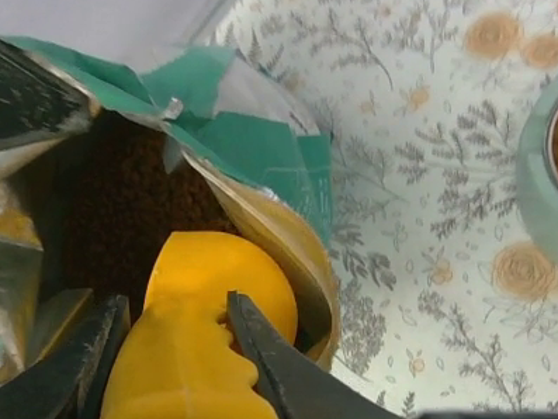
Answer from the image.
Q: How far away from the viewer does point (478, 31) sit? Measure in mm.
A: about 498 millimeters
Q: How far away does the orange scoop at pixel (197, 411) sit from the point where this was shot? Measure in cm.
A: about 8 centimeters
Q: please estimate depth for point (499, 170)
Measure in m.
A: about 0.46 meters
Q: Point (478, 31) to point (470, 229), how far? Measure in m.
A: about 0.16 meters
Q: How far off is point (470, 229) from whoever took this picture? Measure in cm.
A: about 45 centimeters
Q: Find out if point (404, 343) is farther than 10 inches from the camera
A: yes
